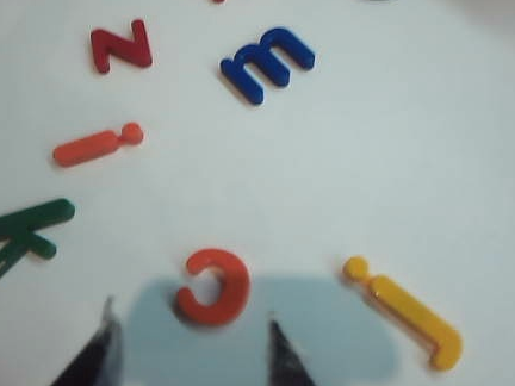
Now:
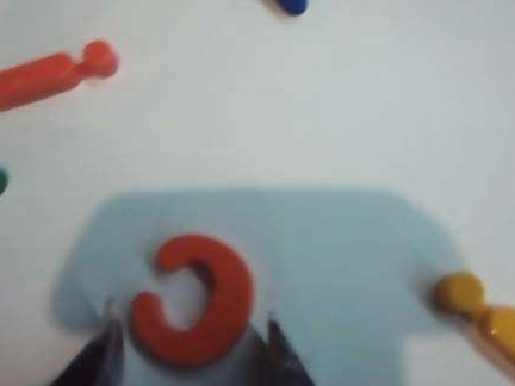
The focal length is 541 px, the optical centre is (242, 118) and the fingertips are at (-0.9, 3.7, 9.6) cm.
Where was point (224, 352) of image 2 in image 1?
[233, 317]
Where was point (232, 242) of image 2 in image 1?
[234, 252]
